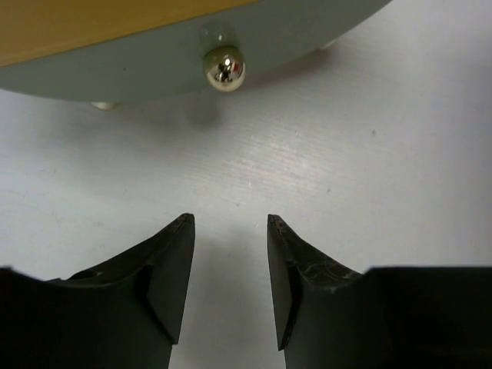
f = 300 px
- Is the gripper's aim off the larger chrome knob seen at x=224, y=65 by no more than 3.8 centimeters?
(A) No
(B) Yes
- A
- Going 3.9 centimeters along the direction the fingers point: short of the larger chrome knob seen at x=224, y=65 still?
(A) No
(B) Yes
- B
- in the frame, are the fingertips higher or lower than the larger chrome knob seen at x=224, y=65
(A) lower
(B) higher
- A
